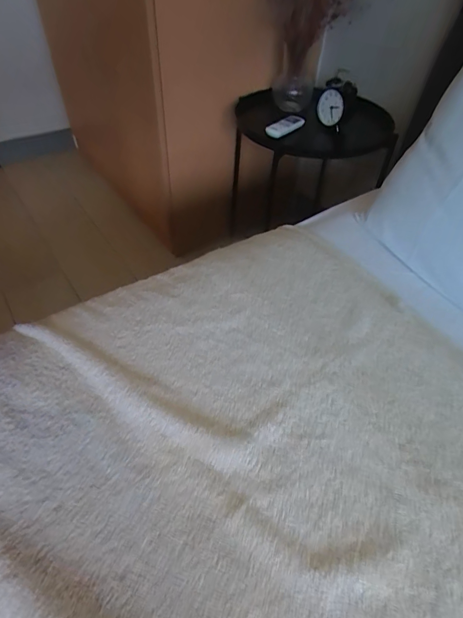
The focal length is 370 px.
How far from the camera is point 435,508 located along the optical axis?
38.6 centimetres

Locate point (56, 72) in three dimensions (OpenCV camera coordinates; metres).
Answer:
(-0.700, -0.946, 1.495)

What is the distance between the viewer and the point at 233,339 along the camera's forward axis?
52.0cm

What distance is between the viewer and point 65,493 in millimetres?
385

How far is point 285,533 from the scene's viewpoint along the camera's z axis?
377 mm

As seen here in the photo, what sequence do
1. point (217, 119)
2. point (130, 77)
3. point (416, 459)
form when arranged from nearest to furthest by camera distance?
point (416, 459), point (130, 77), point (217, 119)

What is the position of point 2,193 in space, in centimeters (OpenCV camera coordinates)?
(-101.0, -50.9, 164.7)

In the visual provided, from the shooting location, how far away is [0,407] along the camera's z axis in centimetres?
43.5

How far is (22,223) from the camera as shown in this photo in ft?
5.102

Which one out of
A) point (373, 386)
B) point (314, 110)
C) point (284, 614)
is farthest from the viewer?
point (314, 110)

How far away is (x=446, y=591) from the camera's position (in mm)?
346

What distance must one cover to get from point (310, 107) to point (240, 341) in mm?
794

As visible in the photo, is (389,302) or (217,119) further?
(217,119)

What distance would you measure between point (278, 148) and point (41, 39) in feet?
3.844

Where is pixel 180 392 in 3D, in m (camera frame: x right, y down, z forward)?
(-0.063, 0.104, 0.468)

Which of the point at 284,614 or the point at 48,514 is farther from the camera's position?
the point at 48,514

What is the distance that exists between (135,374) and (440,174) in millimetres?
585

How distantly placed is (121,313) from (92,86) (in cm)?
126.4

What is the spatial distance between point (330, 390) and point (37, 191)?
163.3cm

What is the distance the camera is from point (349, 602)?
13.43 inches

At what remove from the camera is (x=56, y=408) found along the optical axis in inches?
17.16

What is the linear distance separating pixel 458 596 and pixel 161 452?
31.4cm

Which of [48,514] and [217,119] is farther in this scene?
[217,119]
